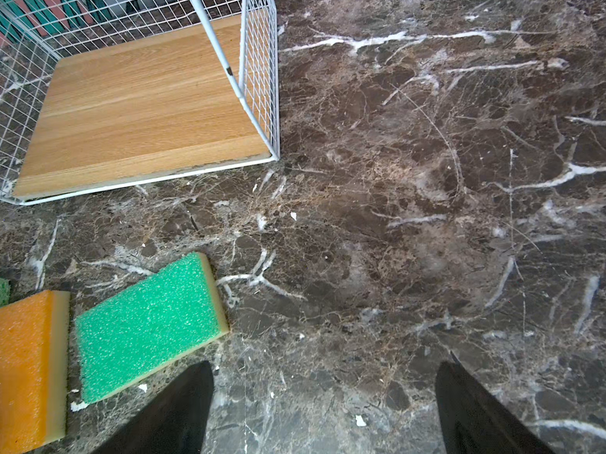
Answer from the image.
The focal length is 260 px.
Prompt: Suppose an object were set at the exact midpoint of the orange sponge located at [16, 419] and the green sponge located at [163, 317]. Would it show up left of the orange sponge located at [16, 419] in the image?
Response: No

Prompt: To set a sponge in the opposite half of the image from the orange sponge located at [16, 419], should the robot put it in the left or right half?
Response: Right

